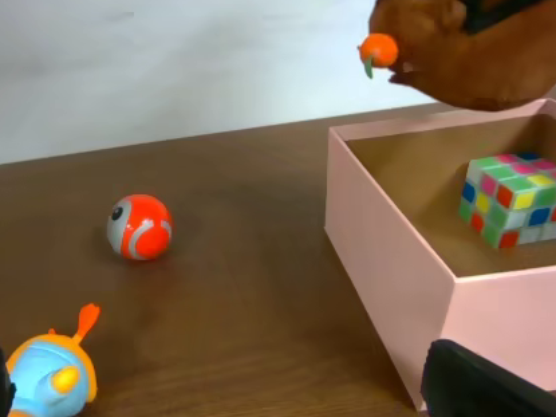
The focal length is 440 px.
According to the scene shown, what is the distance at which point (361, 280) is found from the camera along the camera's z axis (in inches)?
13.44

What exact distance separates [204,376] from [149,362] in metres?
0.042

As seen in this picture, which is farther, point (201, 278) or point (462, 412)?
point (201, 278)

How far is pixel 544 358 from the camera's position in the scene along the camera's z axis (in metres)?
0.253

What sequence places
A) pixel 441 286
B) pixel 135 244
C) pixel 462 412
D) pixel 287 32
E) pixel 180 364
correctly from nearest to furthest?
pixel 462 412 < pixel 441 286 < pixel 180 364 < pixel 135 244 < pixel 287 32

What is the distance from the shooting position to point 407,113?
64.9 cm

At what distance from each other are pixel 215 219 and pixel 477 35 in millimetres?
276

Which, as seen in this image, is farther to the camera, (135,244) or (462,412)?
(135,244)

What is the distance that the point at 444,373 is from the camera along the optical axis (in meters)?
0.092

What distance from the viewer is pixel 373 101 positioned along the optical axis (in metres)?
0.659

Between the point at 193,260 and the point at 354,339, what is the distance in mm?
156

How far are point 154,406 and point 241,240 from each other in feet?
0.585

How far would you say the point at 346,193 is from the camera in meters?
0.349

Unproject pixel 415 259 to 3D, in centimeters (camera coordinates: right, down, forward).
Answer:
(7.4, 2.8, 24.7)

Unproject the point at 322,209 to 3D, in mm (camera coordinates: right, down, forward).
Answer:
(43, 2, 449)

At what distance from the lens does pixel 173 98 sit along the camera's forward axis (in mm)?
585

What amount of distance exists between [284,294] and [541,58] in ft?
0.737

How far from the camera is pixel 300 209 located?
1.480 feet

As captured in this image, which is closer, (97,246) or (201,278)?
(201,278)

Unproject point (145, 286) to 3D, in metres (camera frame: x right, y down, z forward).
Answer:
(-0.114, 0.067, 0.362)

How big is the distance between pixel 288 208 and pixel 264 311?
0.145 meters

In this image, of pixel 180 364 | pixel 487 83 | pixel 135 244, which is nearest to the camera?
pixel 487 83

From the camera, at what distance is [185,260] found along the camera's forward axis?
1.274 ft
